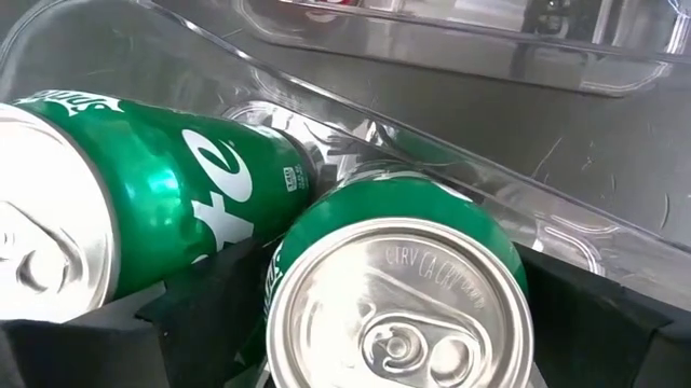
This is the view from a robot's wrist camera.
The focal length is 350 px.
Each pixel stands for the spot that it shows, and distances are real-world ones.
**Question:** Checking: how far is pixel (334,237) from pixel (534,238)? No need to be exact. Answer in a sentence.
**Answer:** The estimated distance from pixel (534,238) to pixel (334,237) is 16 cm.

**Question:** depth of pixel (350,94) relative to pixel (461,241), how much more
No need to be exact. Answer in a sentence.
**Answer:** Along the optical axis, pixel (350,94) is offset behind pixel (461,241) by 12 cm.

**Question:** I'm trying to figure out if pixel (334,237) or pixel (579,172) is closer to the camera. Which? Answer in a sentence.
**Answer:** Comparing how far pixel (334,237) and pixel (579,172) are from the camera, the nearer is pixel (334,237).

**Question:** How far away does pixel (534,238) sit from the point where this was shot? No need to be exact. Answer in a sentence.
**Answer:** Pixel (534,238) lies at roughly 19 cm from the camera.

**Question:** What's the depth to pixel (62,44)? No need to be exact. Answer in a sentence.
**Answer:** Pixel (62,44) appears at a camera distance of 20 cm.

**Question:** I want to know how far pixel (151,67) is from the camera. No need to be exact. Answer in a sentence.
**Answer:** The depth of pixel (151,67) is 20 cm.

**Question:** How far is pixel (62,44) located from pixel (350,94)? No need to be exact. Tell me briefly.
**Answer:** Straight-line distance, pixel (62,44) to pixel (350,94): 17 cm.

**Question:** Tell me the distance between pixel (461,241) and pixel (151,67). No need to be exact. Tell me briefly.
**Answer:** Straight-line distance, pixel (461,241) to pixel (151,67): 20 cm.

